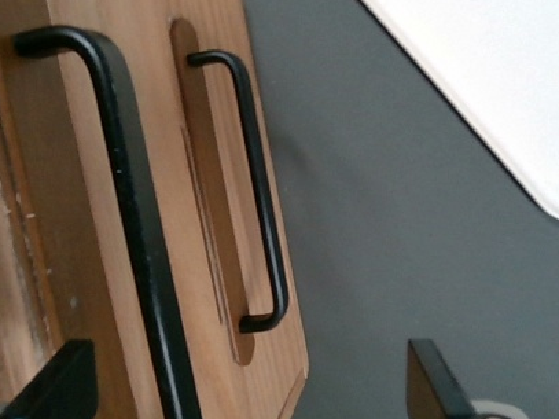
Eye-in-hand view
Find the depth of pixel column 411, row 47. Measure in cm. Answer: 39.2 cm
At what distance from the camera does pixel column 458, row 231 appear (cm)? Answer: 41.7 cm
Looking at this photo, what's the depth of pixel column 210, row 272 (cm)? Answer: 30.0 cm
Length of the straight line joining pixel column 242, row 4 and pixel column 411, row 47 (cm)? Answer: 13.9 cm
